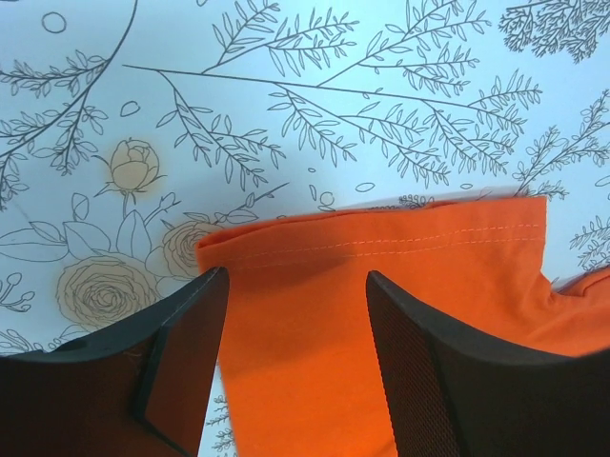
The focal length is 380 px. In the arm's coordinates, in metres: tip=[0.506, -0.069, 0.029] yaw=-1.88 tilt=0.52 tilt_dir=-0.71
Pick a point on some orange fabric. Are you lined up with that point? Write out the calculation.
Orange fabric: pixel (301, 376)
Going straight down, the gripper lands at: (290, 269)
Offset right in the picture: about 0.006 m
Offset up in the picture: about -0.063 m
Picture right, in the arm's axes = (cos(yaw), sin(yaw)) = (cos(-1.88), sin(-1.88)) = (-0.304, -0.953)
Picture up, in the arm's axes = (-sin(yaw), cos(yaw)) = (0.953, -0.304)
Move = offset right * picture right + offset up * picture up = 0.006 * (-0.304, -0.953) + (-0.063) * (0.953, -0.304) = (-0.062, 0.013) m
New position = tip + move = (0.506, -0.069) + (-0.062, 0.013) = (0.444, -0.056) m
Distance to move = sqrt((-0.062)^2 + 0.013^2) = 0.063 m
Lined up (within 0.02 m)? 0.063 >= 0.02, so no
